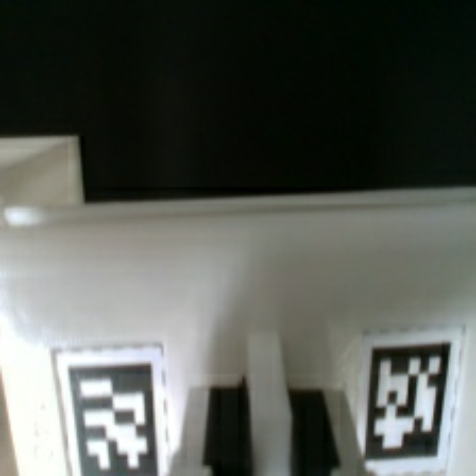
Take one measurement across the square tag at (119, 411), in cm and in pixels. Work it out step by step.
Actual span ≈ 2.5 cm
Edge pixels: (64, 414), (164, 410)
Span in pixels = √((164 - 64)² + (414 - 410)²) = 100 px
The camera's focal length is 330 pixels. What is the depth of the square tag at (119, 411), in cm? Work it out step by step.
Depth = focal length · actual span / span in pixels = 330 · 2.5 / 100 = 8.2 cm
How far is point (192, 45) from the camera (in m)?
0.126
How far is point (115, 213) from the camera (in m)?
0.076
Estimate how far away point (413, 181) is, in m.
0.133
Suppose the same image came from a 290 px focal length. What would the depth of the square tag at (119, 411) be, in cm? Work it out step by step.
Depth = focal length · actual span / span in pixels = 290 · 2.5 / 100 = 7.2 cm
